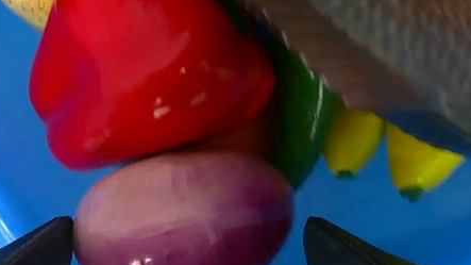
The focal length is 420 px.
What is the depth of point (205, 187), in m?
0.124
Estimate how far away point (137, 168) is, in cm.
13.4
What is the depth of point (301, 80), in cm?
15.0
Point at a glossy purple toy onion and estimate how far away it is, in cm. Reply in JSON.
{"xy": [167, 261], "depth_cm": 12.1}
